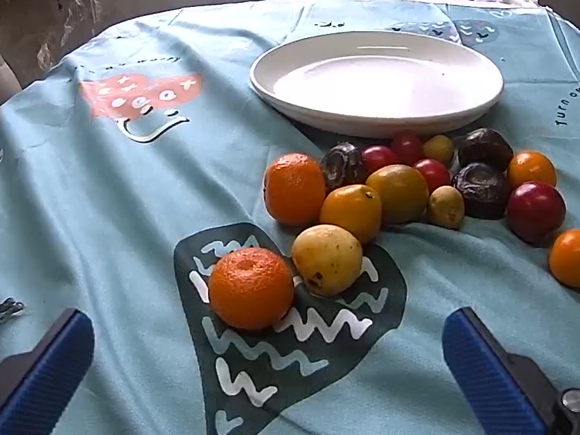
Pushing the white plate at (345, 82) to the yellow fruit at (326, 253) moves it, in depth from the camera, closer
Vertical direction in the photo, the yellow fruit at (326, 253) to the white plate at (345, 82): up.
